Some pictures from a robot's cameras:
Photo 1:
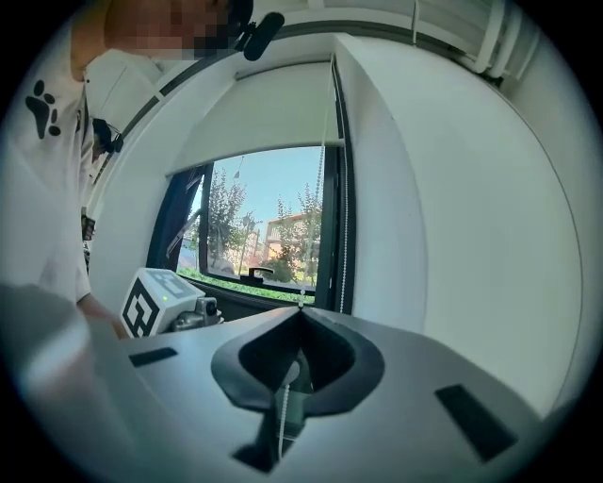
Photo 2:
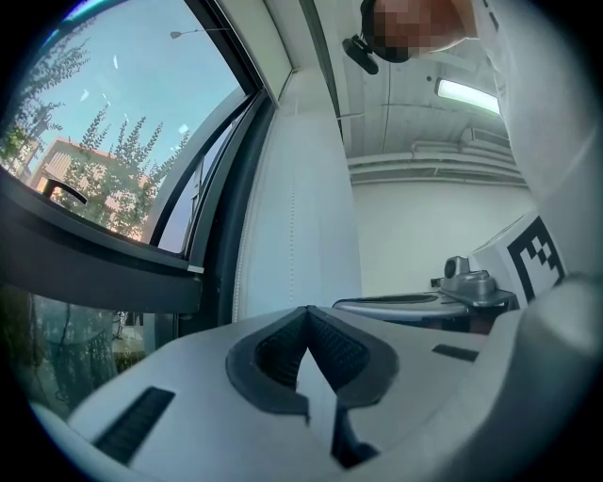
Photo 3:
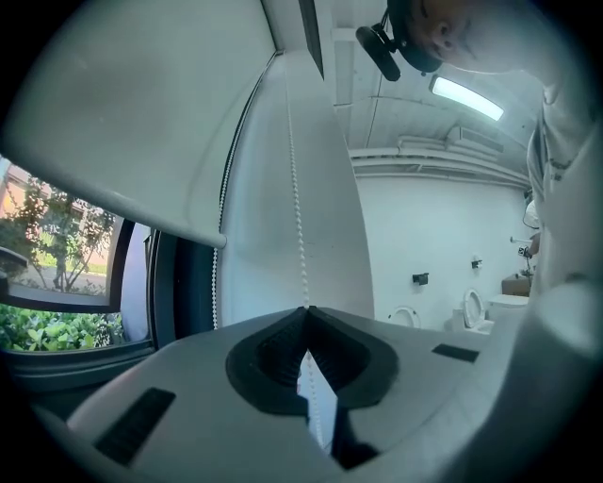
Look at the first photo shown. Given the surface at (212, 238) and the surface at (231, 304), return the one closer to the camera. the surface at (231, 304)
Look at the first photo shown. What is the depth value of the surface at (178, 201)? ~53.6 cm
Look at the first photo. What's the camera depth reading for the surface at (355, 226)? ~30.3 cm
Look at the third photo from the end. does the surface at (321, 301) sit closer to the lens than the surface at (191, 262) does yes
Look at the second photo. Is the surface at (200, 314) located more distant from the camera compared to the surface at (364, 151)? no
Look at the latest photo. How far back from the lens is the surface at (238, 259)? ~20.9 cm
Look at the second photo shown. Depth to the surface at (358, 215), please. ~180.4 cm
